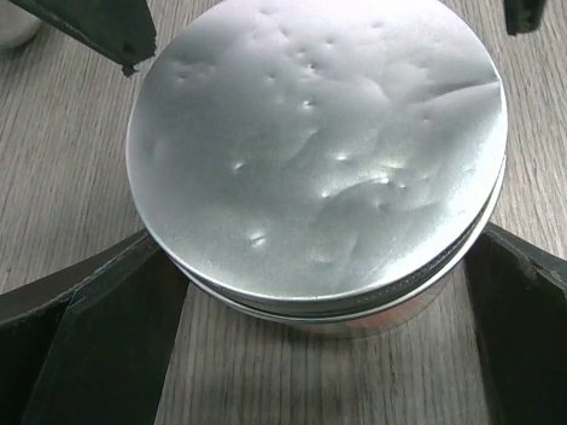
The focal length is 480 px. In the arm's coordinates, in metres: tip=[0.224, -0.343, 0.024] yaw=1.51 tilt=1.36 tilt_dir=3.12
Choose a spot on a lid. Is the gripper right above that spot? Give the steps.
Lid: pixel (319, 131)
Going straight down, the gripper lands at: (329, 228)
Error right in the picture ≈ 0.008 m (measured parallel to the ground, though from here the point appears left of the landing spot)
Error up in the picture ≈ -0.002 m
Picture right, in the arm's axes = (cos(yaw), sin(yaw)) = (cos(1.51), sin(1.51)) = (0.061, 0.998)
Picture up, in the arm's axes = (-sin(yaw), cos(yaw)) = (-0.998, 0.061)
Move = error right × picture right + error up × picture up = 0.008 × (0.061, 0.998) + (-0.002) × (-0.998, 0.061) = (0.002, 0.008) m
Goal = tip + move = (0.224, -0.343) + (0.002, 0.008) = (0.226, -0.335) m
Length of the move = √(0.002² + 0.008²) = 0.008 m
Lined up (within 0.02 m)? 0.008 < 0.02, so yes
